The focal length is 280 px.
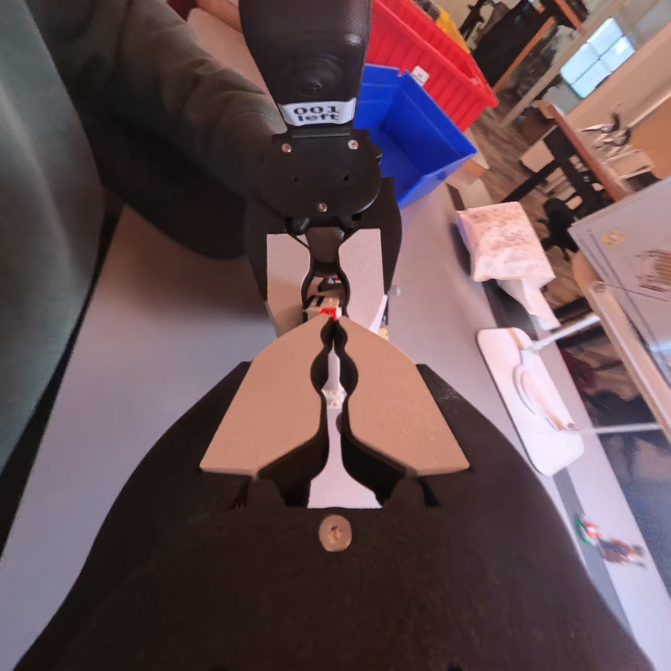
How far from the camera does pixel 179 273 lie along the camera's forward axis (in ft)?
0.868

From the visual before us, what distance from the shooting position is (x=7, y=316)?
148mm

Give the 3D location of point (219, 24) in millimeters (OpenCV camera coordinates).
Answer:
(-199, -533, 482)

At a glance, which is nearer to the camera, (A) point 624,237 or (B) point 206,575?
(B) point 206,575

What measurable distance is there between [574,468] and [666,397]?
0.666 ft

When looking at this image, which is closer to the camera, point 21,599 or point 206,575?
point 206,575

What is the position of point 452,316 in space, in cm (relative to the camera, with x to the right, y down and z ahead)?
(18.8, -3.1, 45.2)

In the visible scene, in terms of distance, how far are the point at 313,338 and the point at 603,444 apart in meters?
2.530

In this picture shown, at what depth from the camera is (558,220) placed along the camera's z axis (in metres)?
2.116

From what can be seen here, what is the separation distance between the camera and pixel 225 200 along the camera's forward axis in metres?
0.301

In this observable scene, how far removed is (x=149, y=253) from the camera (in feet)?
0.848

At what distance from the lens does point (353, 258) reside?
0.558ft

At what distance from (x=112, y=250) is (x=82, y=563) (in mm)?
225

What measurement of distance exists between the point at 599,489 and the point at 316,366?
0.603 meters

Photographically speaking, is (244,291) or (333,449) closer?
(333,449)

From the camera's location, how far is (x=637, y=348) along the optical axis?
1.038ft

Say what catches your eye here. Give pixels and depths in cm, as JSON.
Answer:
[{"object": "assembly", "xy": [326, 303], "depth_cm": 16.2}]

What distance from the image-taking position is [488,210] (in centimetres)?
58.1
